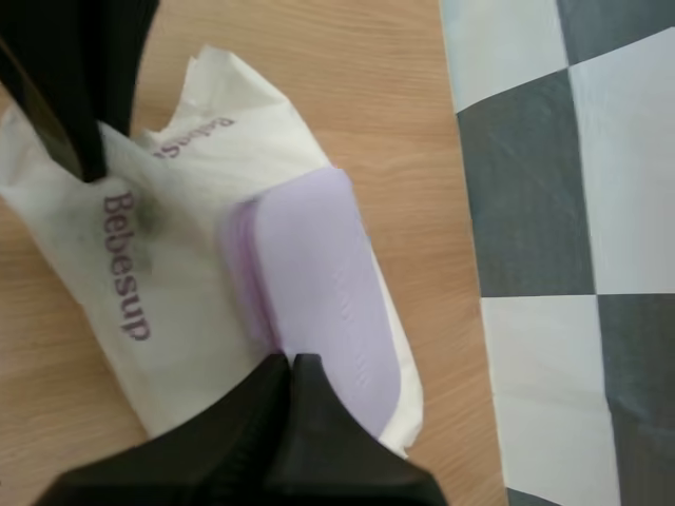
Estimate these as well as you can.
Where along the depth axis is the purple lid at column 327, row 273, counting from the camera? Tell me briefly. The purple lid at column 327, row 273 sits 12.5 centimetres from the camera.
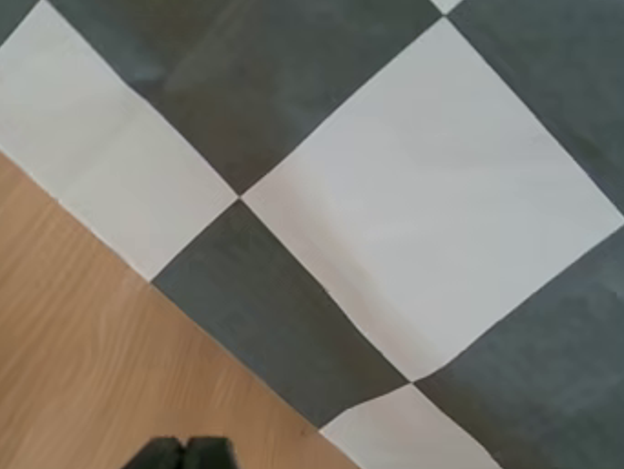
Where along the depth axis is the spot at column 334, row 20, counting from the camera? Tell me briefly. The spot at column 334, row 20 sits 37.4 centimetres from the camera.
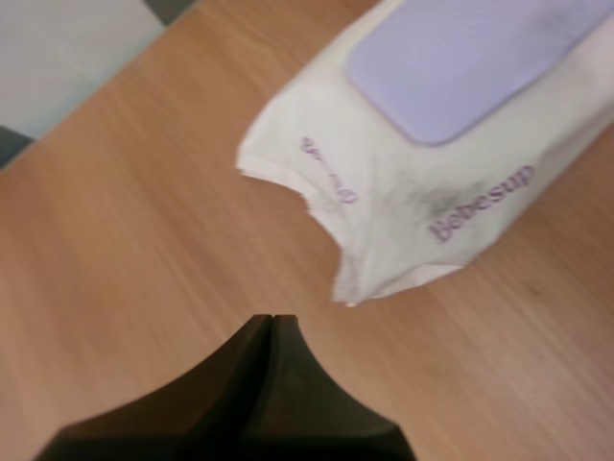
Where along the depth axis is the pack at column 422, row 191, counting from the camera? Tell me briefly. The pack at column 422, row 191 sits 16.0 centimetres from the camera.
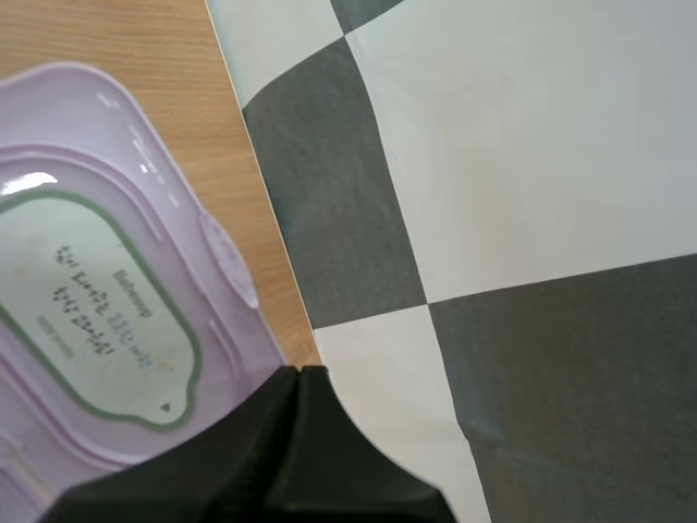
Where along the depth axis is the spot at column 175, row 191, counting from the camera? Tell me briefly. The spot at column 175, row 191 sits 22.8 centimetres from the camera.
